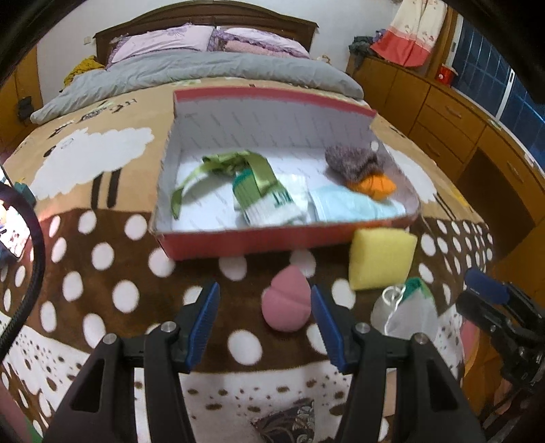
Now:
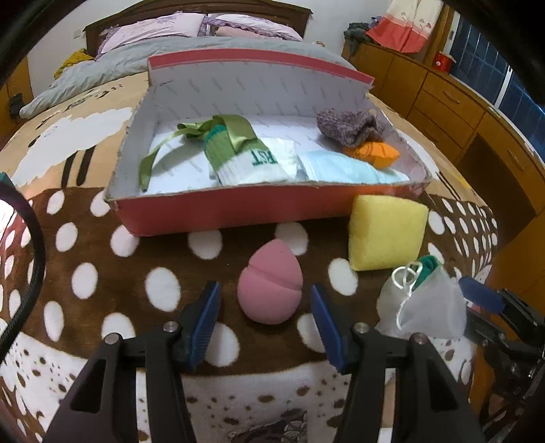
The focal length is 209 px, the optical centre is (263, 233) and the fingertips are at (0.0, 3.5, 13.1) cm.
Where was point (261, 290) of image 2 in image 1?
[279, 305]
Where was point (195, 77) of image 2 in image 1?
[217, 112]
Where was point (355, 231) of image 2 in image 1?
[354, 258]
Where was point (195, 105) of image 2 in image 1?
[216, 137]
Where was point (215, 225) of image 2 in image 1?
[240, 252]
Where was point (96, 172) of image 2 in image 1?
[126, 196]
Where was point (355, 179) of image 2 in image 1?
[357, 212]
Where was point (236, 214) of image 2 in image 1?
[259, 245]
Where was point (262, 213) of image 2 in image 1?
[280, 244]
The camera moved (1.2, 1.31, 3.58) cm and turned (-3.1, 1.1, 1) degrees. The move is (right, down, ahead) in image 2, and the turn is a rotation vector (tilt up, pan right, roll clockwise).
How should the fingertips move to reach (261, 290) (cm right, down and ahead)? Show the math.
Same point in image 1: (279, 305)
Lens distortion: too large to triangulate
Depth ≈ 10.5 cm
Right of the camera = (x − centre x) × depth ÷ focal length = (261 − 263) × 10.5 ÷ 209 = -0.1 cm
Down from the camera = (y − centre y) × depth ÷ focal length = (290 − 233) × 10.5 ÷ 209 = 2.9 cm
From the fingertips = (right, down, depth) − fingertips = (-0.1, 2.9, 10.5) − (0.0, 3.5, 13.1) = (-0.1, -0.6, -2.6) cm
Between the fingers? maybe
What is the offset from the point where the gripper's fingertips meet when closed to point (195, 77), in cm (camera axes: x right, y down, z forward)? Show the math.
Same point in image 1: (217, 112)
Lens distortion: too large to triangulate
Depth ≈ 17.2 cm
Right of the camera ≈ -7.4 cm
Down from the camera ≈ -16.9 cm
From the fingertips = (right, down, depth) − fingertips = (-7.4, -16.9, 17.2) − (0.0, 3.5, 13.1) = (-7.4, -20.4, 4.1) cm
Between the fingers? no
